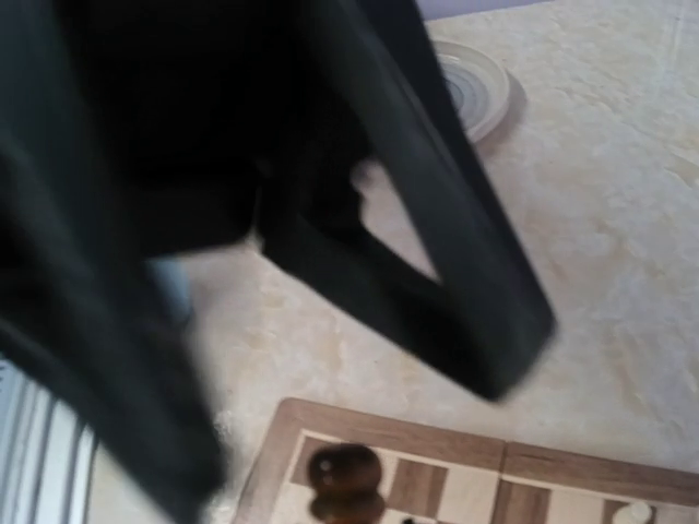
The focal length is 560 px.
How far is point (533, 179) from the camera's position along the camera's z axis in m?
0.464

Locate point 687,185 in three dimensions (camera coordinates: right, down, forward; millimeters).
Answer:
(293, -66, 429)

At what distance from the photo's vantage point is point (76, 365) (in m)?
0.064

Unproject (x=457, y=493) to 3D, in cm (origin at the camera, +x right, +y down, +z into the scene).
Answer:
(6.3, 12.9, 29.4)

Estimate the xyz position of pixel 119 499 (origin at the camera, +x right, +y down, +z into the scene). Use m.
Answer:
(-0.155, 0.163, 0.351)

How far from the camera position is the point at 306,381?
1.263 feet

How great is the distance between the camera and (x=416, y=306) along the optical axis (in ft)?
0.301

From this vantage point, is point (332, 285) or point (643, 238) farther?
point (643, 238)

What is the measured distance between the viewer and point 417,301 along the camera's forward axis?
9.2cm

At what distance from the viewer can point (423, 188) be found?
80 mm

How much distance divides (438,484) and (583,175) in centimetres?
29.8

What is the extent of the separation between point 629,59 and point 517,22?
0.149 meters

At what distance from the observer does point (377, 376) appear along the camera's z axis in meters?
0.378

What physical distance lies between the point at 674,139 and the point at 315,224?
0.480 m

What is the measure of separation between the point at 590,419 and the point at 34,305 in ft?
1.098

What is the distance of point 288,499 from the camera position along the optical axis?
310 mm

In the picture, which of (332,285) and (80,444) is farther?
(80,444)

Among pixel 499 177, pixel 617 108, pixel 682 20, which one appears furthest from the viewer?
pixel 682 20

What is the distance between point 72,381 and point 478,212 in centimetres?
5.8

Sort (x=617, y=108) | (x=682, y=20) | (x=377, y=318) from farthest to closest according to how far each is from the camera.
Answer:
(x=682, y=20)
(x=617, y=108)
(x=377, y=318)

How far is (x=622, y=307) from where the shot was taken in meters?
0.372

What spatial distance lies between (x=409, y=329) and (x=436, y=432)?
246 millimetres

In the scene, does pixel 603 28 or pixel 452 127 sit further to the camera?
pixel 603 28
